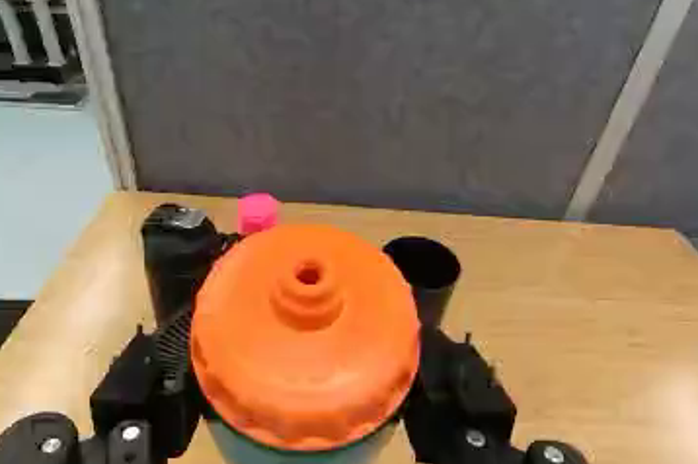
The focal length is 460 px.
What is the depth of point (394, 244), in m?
0.532
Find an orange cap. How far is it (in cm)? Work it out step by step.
Position in the image: (305, 342)
Edge pixels: (192, 337), (418, 337)
Size in the image = 418 - 192 = 226 px
Actual size ≈ 6.4 cm
Depth = focal length × actual size / size in the image = 460 × 6.4 / 226 = 13.0 cm
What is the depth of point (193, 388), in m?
0.146
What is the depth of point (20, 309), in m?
1.535
